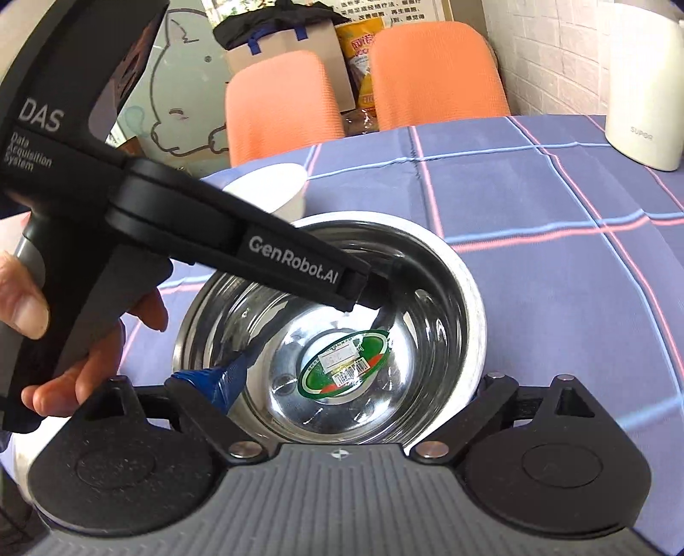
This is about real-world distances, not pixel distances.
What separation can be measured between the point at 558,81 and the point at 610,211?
634mm

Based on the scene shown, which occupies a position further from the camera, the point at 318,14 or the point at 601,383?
the point at 318,14

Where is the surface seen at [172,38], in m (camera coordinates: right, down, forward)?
(-0.796, -1.134, 1.026)

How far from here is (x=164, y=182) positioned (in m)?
0.062

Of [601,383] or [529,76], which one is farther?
[529,76]

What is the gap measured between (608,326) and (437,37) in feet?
2.858

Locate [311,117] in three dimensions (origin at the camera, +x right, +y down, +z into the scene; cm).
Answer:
(-8.3, -44.2, 79.7)

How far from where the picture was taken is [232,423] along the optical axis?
6.5cm

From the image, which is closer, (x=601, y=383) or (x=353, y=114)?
(x=601, y=383)

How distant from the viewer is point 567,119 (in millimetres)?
363

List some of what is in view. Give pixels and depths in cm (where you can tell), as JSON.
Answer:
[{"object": "cream kettle", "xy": [641, 86]}, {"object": "white bowl", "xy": [274, 188], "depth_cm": 36.0}, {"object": "steel bowl", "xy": [432, 274], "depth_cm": 13.4}]

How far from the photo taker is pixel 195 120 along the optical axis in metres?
1.365

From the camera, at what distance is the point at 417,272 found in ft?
0.468

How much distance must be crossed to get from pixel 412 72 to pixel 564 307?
2.624 feet

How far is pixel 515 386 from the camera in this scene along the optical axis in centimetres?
8.0

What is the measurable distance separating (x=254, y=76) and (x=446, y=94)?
1.818 ft

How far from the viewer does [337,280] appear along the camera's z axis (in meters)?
0.102

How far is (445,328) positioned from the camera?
127 millimetres
